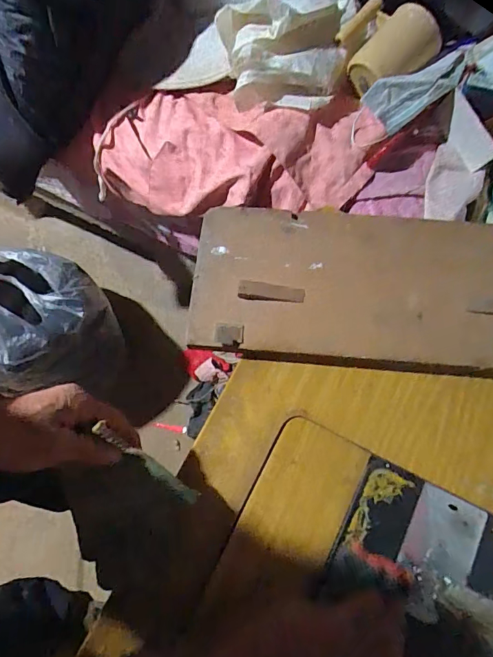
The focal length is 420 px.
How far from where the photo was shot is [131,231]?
1075 mm

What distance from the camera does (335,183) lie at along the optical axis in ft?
2.087

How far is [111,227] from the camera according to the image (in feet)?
3.692

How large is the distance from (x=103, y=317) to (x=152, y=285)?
0.921 feet

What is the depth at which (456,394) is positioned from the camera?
0.471 metres

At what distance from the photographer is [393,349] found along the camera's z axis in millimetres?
467

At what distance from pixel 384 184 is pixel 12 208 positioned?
1281mm

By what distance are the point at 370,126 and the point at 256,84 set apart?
0.591 feet

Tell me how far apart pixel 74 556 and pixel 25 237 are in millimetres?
1028

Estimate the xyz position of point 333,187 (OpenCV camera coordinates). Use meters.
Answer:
(0.132, -0.213, 0.638)

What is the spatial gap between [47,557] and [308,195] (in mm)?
1078

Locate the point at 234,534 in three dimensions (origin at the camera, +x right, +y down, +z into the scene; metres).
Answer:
(-0.012, 0.207, 0.422)

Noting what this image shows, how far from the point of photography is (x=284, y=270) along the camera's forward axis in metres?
0.499

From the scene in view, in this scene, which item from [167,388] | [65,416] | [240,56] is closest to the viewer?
[65,416]

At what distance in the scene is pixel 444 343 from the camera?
471mm

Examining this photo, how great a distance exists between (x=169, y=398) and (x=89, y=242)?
570 millimetres

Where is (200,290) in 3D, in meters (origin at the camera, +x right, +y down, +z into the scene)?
(-0.055, -0.045, 0.501)

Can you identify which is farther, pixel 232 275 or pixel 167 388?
pixel 167 388

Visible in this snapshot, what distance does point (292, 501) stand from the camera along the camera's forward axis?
17.12 inches

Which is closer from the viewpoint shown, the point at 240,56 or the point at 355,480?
the point at 355,480

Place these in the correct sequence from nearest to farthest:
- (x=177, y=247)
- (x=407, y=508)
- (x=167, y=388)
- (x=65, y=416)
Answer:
(x=65, y=416)
(x=407, y=508)
(x=177, y=247)
(x=167, y=388)

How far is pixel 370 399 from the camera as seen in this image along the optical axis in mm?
469

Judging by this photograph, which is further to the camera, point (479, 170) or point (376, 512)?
point (479, 170)
